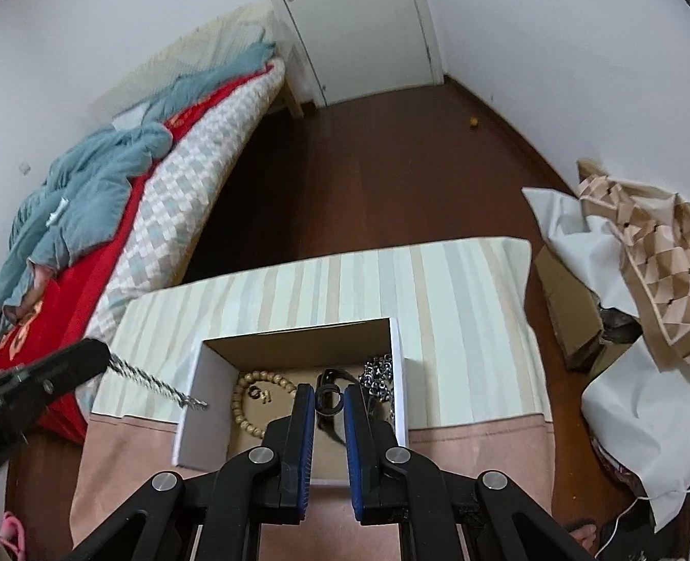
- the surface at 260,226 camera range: 1270 mm.
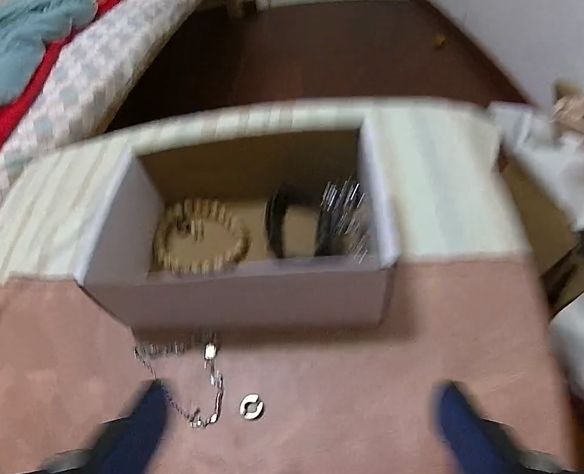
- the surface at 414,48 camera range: 1432 mm.
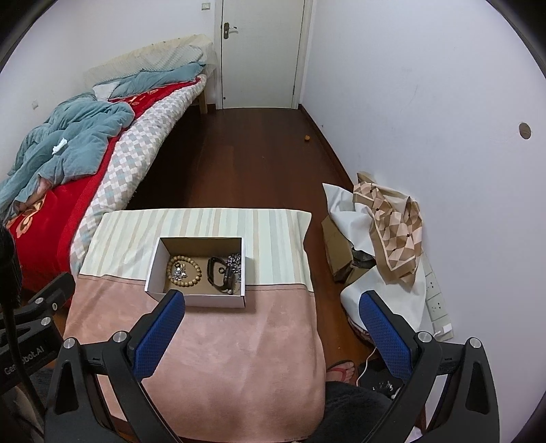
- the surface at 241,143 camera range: 1589 mm.
